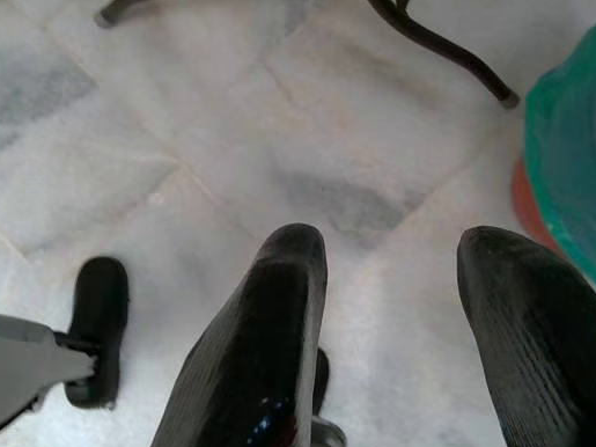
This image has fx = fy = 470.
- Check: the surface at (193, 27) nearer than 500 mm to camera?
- no
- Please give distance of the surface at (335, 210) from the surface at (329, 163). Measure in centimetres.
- 6.9 cm
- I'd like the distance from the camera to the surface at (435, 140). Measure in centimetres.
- It's 68.1 cm away.
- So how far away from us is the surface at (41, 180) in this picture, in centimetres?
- The surface at (41, 180) sits about 69.2 cm away.
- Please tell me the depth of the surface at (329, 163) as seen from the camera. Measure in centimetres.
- Roughly 68.1 cm from the viewpoint.
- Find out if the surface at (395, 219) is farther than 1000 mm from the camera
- no
